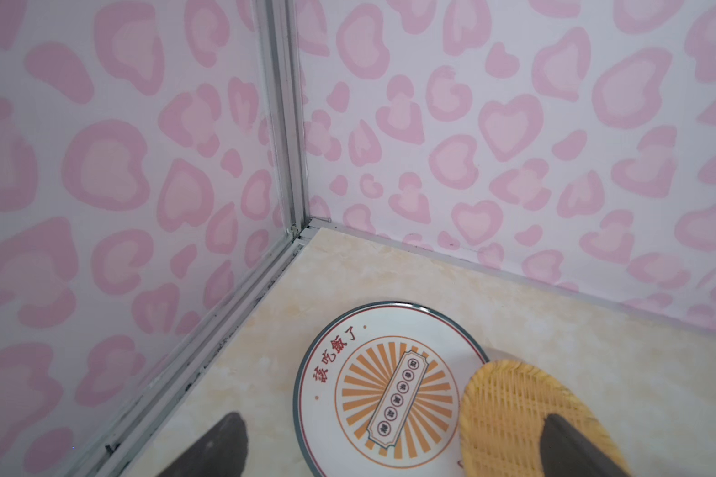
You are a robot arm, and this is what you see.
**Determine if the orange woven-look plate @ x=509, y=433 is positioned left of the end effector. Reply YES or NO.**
NO

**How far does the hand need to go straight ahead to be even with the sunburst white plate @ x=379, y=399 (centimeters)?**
Roughly 15 cm.

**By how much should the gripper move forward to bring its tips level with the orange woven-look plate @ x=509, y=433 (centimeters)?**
11 cm ahead.

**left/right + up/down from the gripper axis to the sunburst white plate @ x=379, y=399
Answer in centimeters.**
Go 1 cm left and 17 cm down.

